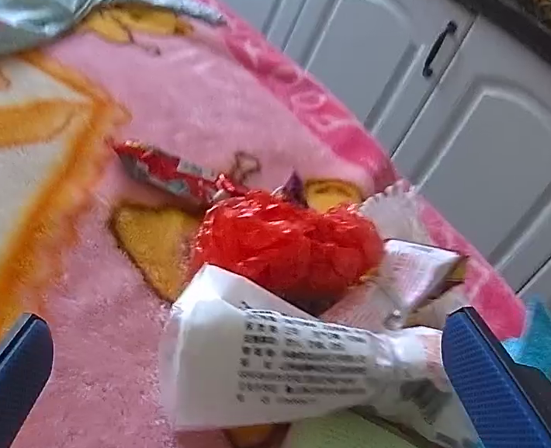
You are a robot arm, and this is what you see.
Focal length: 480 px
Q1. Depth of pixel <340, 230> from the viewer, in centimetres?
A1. 25.5 centimetres

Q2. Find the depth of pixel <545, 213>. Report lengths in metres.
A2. 0.789 metres

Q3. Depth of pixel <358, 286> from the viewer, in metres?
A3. 0.262 metres

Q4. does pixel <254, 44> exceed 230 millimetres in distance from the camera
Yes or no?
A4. yes

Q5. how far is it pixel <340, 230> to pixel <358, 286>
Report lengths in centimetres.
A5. 3.4 centimetres

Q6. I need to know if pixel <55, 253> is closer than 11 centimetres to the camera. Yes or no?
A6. no

